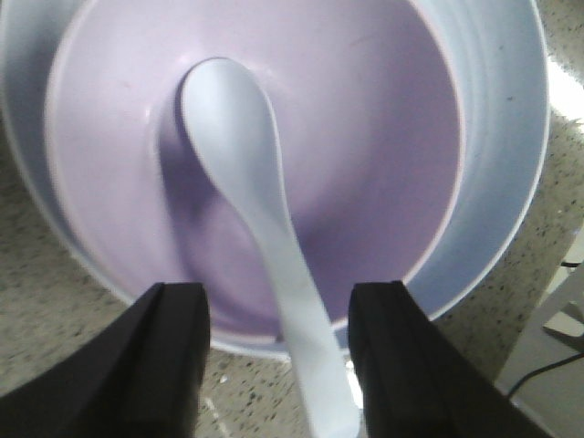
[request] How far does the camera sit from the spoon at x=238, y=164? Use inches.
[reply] 7.5 inches
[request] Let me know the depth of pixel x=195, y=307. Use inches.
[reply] 4.0 inches
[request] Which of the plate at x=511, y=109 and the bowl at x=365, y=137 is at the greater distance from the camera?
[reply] the plate
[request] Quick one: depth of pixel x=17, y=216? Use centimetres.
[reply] 18.8 centimetres
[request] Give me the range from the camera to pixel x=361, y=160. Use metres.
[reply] 0.188 metres
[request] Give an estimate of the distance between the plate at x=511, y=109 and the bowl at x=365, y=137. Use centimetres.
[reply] 8.2 centimetres
